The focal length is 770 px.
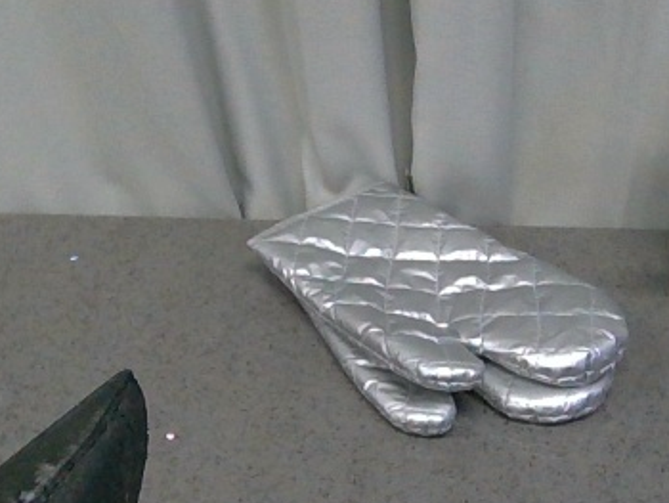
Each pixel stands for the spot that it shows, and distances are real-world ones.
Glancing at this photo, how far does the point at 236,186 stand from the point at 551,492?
0.388 meters

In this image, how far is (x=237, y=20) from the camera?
1.996 feet

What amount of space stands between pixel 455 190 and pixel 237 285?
20.4cm

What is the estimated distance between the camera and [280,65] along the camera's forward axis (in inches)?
24.89

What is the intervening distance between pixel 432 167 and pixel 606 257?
0.168 meters

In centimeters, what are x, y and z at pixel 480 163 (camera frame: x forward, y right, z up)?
(64.2, 12.5, 7.5)

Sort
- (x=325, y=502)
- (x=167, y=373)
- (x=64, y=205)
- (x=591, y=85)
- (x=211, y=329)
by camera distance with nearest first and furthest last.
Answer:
(x=325, y=502), (x=167, y=373), (x=211, y=329), (x=591, y=85), (x=64, y=205)

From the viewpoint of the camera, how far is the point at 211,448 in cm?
46.7

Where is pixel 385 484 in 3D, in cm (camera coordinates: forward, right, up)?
(44.0, 3.0, -13.4)

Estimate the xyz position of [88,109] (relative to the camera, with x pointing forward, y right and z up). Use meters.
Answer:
(0.652, -0.205, 0.119)

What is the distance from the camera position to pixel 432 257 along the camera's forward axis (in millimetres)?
577

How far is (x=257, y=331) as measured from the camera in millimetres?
563

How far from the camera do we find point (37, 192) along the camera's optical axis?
2.294 ft

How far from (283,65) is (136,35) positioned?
0.384ft

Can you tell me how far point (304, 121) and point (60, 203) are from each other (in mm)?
239

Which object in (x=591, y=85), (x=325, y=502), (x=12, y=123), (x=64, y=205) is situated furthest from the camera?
(x=64, y=205)

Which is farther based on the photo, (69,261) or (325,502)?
(69,261)

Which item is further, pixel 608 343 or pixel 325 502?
pixel 608 343

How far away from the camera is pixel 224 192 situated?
684mm

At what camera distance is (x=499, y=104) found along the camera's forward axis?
0.610 meters

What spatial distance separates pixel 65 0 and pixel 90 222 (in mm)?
195

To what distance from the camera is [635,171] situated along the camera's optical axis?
2.114 ft

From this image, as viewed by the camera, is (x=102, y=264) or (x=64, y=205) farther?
(x=64, y=205)
